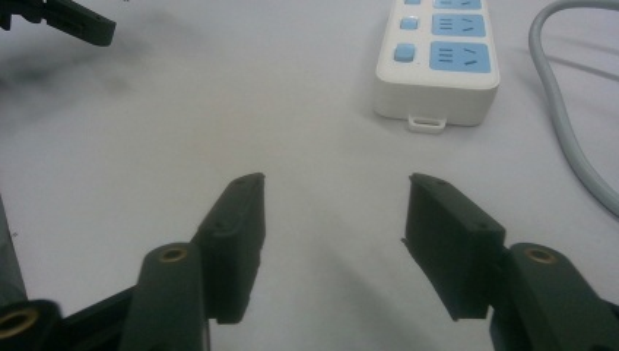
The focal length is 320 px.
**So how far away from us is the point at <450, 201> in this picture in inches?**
I'd estimate 3.2 in.

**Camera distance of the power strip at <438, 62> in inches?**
Around 7.5 in.

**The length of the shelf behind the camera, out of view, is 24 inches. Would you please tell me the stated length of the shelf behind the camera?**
The shelf behind the camera is 24 inches long.

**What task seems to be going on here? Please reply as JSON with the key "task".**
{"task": "The open gripper may be about to handle something on the white surface, but nothing is held and the exact task isn't clear"}

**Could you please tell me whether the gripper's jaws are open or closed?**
They are open

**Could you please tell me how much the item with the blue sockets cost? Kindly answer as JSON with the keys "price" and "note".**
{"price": null, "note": "The price can't be told from the photo"}

